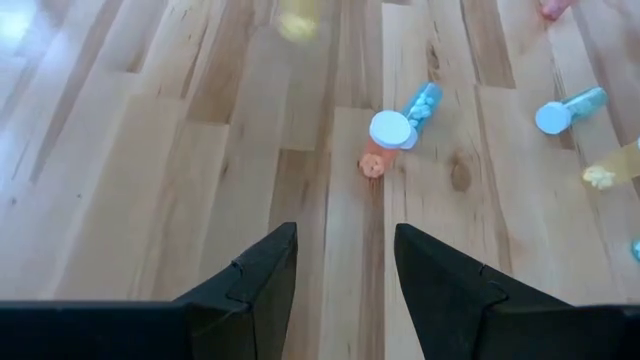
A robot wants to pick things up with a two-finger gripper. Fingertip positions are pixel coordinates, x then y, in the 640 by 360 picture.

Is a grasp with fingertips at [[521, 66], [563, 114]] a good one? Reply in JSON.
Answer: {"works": false, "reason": "finger_hits_object"}

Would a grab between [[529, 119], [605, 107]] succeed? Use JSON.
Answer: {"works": true}

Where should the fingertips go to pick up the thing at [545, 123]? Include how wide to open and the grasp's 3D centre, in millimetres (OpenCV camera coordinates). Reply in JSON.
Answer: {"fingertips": [[554, 95], [583, 131]], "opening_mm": 43, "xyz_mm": [230, -65, 300]}

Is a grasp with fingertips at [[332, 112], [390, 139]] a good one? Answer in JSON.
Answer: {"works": false, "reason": "finger_hits_object"}

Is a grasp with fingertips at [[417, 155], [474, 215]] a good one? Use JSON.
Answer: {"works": false, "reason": "misses"}

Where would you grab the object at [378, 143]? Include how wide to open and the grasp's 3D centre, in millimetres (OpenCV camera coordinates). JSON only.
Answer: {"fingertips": [[350, 136], [410, 163]], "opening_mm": 49, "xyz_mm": [43, -24, 241]}

